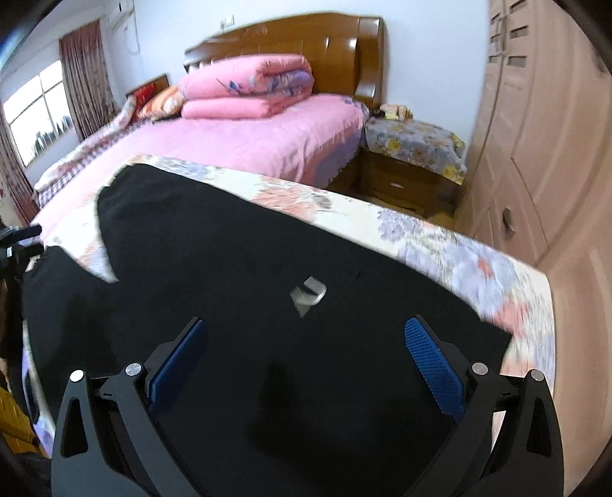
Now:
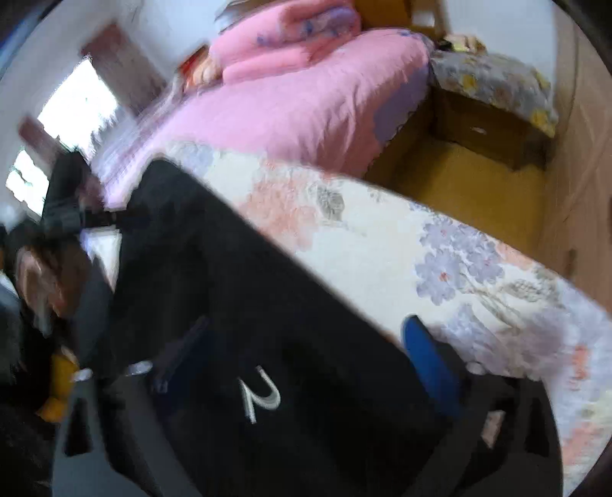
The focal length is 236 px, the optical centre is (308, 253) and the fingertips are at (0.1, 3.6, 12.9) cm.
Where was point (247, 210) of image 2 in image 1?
[259, 201]
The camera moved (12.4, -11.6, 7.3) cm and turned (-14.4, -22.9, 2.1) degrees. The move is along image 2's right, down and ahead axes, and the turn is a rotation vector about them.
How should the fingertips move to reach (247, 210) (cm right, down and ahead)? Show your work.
Same point in image 1: (259, 201)
Lens distortion: small
Without the rotation = (259, 201) rotated by (14.4, 22.9, -2.1) degrees = (352, 134)
Disparity in x = 352 - 247 = 105 px
Pixels from centre = 352 - 308 = 44 px
Depth = (focal length * move right - pixels from centre * move ahead) / disparity = (236 * 12.4 - 44 * 7.3) / 105 = (2926.4 - 321.2) / 105 = 2605.2 / 105 = 24.8 cm
Right of the camera ~ -6.7 cm
Down from the camera ~ -4.7 cm
From the fingertips = (right, down, depth) - fingertips = (-6.7, -4.7, 24.8) - (0.1, 3.6, 12.9) = (-6.8, -8.3, 11.9) cm
If I closed now, would that point be between the fingertips? no
